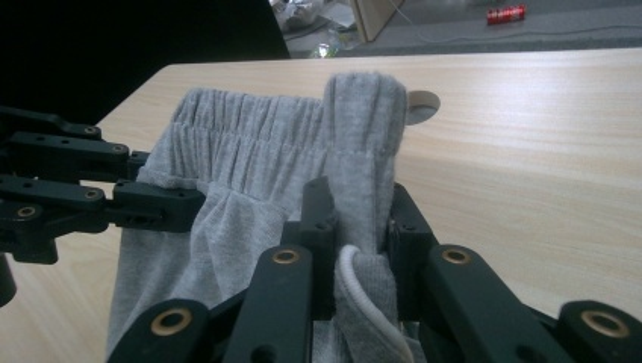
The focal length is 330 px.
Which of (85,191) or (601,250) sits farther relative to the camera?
(601,250)

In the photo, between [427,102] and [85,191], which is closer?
[85,191]

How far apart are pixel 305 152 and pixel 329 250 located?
66 mm

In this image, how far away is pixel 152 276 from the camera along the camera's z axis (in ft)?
0.557

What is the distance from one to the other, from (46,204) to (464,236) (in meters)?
0.221

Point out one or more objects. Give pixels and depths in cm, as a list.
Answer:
- white drawstring (356, 291): 7.8 cm

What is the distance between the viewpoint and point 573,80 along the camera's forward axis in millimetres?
260

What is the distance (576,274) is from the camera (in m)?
0.176

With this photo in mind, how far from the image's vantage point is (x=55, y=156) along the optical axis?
0.162m

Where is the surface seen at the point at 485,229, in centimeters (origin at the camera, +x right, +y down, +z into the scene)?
(10.6, 3.0, 21.0)

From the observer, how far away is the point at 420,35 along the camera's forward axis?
5.306ft

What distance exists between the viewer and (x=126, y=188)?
0.148 m

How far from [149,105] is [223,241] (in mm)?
490

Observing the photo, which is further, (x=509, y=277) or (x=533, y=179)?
(x=533, y=179)

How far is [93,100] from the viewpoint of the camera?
37.52 inches

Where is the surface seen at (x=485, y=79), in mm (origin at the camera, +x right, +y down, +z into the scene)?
(151, -94, 298)

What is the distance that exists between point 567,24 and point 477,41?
1.060 feet

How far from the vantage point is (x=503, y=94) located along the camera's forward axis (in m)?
0.277
